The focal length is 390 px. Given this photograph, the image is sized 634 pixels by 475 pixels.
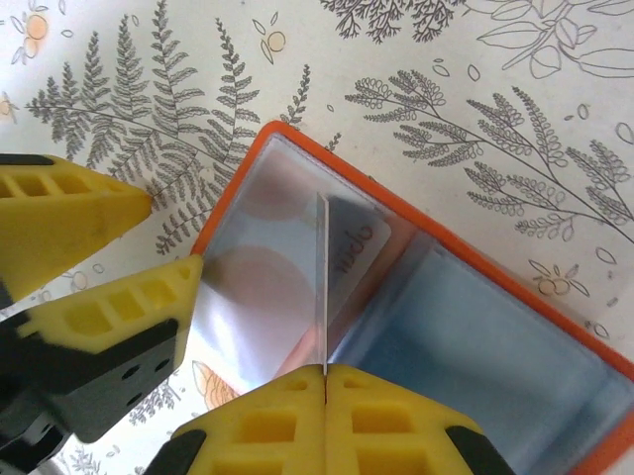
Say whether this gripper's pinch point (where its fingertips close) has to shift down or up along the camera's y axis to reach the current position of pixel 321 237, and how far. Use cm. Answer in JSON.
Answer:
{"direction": "up", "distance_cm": 3.6}

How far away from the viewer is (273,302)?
0.504ft

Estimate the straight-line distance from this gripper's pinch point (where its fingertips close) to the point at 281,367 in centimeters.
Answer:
6.6

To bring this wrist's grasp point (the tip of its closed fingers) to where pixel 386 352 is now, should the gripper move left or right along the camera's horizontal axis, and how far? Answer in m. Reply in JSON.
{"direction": "right", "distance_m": 0.023}

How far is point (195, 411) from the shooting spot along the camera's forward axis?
0.171 m

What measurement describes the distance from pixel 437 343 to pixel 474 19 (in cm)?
10.8

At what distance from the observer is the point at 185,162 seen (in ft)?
0.532

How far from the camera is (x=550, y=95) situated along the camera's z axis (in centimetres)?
11.9

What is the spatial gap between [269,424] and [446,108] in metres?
0.109

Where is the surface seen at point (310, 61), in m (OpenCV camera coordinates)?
(-0.003, -0.065, 0.142)

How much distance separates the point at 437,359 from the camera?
5.23 inches

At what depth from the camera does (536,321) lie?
0.402 feet

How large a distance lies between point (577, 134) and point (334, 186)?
79 mm

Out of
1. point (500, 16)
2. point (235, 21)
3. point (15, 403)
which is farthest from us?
point (235, 21)

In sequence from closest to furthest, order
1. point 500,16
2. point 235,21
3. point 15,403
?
point 15,403 → point 500,16 → point 235,21

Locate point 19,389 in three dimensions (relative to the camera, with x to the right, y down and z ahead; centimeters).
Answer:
(-7.0, 3.5, 8.9)

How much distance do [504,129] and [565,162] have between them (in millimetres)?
21

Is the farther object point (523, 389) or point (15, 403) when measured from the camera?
point (523, 389)

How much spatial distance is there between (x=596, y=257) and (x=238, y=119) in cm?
13.4

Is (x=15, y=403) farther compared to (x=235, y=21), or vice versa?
(x=235, y=21)

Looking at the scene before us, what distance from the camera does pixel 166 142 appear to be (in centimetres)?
16.4

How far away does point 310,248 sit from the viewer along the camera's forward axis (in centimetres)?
14.7

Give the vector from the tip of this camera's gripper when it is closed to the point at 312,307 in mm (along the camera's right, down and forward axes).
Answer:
(-4, -9, 55)

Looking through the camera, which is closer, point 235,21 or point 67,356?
point 67,356

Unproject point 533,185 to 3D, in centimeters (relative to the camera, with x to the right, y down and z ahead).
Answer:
(6.8, -1.6, 12.2)

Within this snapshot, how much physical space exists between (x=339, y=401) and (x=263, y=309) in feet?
0.287

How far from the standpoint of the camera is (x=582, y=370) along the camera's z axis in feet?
0.391
